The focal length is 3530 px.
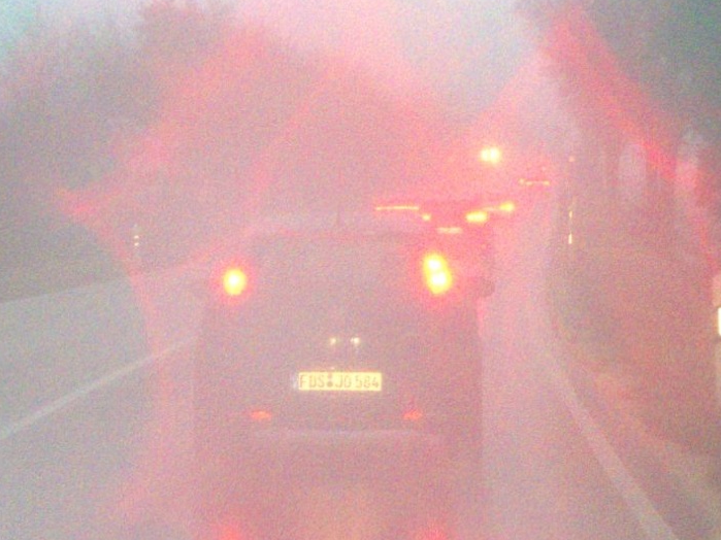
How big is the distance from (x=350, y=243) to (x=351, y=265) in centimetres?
28

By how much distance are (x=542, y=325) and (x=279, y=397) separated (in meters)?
1.48

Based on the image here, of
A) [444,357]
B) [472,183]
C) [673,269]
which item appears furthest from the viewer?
[472,183]

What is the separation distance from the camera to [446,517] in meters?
19.1

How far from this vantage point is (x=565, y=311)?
19.3 m

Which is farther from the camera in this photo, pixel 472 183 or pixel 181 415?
pixel 472 183

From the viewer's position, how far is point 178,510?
19057mm

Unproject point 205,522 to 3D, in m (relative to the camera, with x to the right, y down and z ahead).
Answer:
(-0.84, 1.36, 19.08)

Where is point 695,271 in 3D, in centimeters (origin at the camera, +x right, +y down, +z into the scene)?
(226, 1, 2387)

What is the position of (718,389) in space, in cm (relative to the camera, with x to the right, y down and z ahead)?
(241, 80, 2386)

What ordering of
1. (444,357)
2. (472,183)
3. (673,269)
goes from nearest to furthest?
(444,357), (673,269), (472,183)

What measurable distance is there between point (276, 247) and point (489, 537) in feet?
6.42

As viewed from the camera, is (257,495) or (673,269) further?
(673,269)

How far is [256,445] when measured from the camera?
19.0m

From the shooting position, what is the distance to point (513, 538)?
62.7 ft

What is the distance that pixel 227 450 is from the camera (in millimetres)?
19045

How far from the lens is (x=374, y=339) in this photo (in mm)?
19048

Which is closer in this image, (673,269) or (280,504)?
(280,504)

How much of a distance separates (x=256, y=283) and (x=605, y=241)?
55002 millimetres

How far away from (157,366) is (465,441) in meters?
1.71

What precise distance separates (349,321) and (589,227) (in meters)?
55.0

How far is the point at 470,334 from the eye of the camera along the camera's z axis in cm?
1912

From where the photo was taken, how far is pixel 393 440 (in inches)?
750
